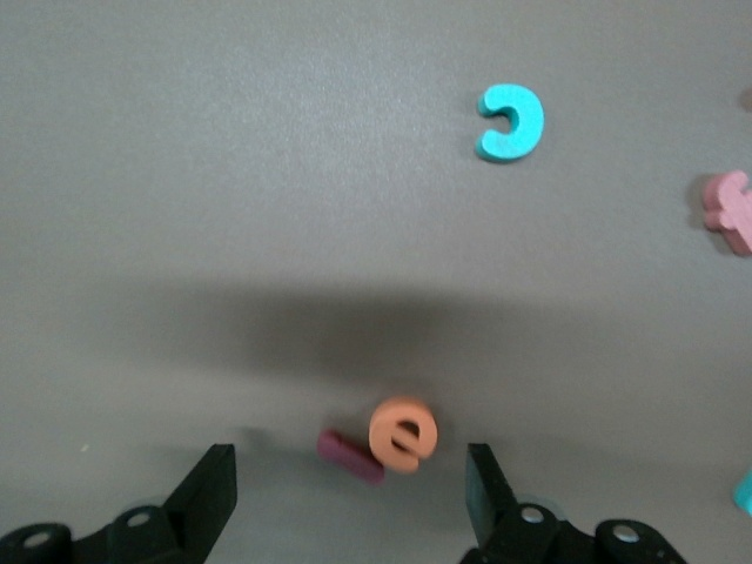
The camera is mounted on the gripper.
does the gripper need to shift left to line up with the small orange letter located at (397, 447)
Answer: no
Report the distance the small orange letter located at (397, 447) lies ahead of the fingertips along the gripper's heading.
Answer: about 0.006 metres
